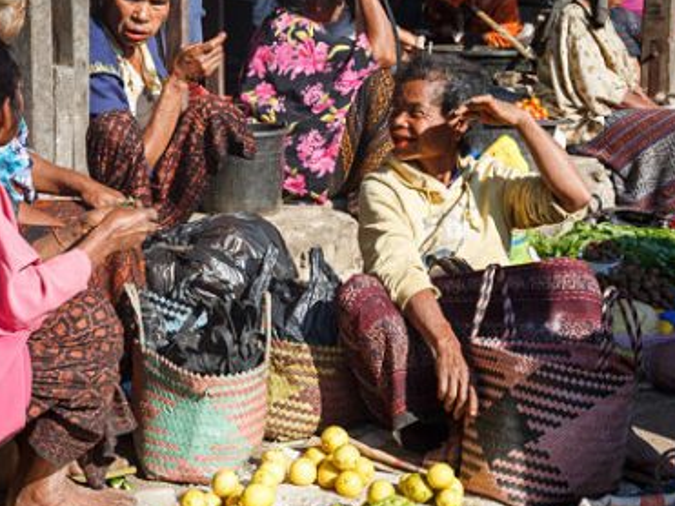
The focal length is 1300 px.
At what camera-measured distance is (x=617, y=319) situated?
5460mm

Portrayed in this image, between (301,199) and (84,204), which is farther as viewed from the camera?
(301,199)

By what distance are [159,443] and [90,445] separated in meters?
0.36

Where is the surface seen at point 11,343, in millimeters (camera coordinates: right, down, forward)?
(-868, 240, 3453)

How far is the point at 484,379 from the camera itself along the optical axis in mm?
3844

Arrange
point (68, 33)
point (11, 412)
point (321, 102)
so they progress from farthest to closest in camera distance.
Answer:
point (321, 102), point (68, 33), point (11, 412)

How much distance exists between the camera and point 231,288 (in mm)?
4435

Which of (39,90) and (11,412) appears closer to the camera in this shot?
(11,412)

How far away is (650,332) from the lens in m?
5.41

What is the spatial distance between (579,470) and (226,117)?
2.24 metres

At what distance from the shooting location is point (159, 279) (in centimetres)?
445

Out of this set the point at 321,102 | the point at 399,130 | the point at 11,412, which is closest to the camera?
the point at 11,412

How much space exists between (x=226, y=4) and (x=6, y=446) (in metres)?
8.10

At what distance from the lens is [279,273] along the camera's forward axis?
15.4 feet

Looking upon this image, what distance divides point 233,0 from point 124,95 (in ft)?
21.5

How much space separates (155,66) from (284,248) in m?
1.15

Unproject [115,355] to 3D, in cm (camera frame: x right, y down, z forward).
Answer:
(-64, 30, 375)

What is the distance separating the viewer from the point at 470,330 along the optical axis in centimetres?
405

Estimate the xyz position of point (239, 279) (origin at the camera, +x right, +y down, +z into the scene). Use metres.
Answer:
(-0.34, 0.09, 4.54)

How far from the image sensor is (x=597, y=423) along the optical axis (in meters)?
3.79

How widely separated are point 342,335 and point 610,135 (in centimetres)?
395

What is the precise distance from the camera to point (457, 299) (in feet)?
13.5
